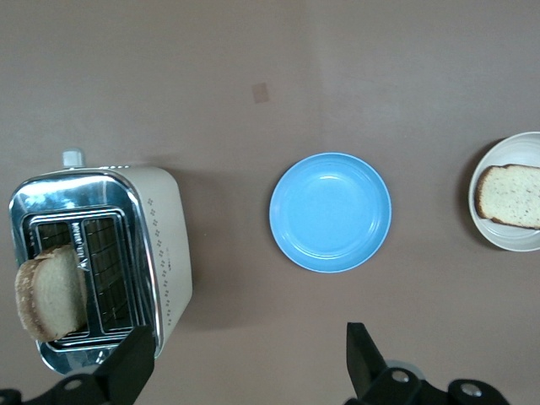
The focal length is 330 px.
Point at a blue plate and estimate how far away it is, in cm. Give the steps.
Location: (331, 212)
Edge pixels: (269, 213), (391, 213)
Apparent size = 391 - 269 = 122 px
Real size: about 20.3 cm
Depth = focal length * real size / apparent size = 330 * 20.3 / 122 = 54.9 cm
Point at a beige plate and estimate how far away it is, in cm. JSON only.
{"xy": [498, 240], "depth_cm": 54.9}
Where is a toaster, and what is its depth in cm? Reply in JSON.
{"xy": [164, 245], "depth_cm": 42.5}
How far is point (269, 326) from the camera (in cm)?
58.3
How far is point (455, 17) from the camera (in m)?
0.519
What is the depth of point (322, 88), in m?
0.529
